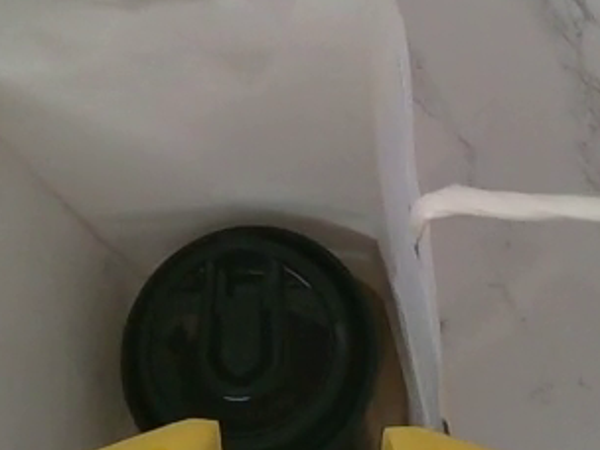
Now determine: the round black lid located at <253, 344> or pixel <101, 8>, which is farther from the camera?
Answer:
The round black lid located at <253, 344>.
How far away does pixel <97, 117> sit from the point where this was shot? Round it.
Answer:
22 centimeters.
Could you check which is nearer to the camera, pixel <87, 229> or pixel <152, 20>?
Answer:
Pixel <152, 20>.
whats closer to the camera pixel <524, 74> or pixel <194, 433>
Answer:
Pixel <194, 433>.
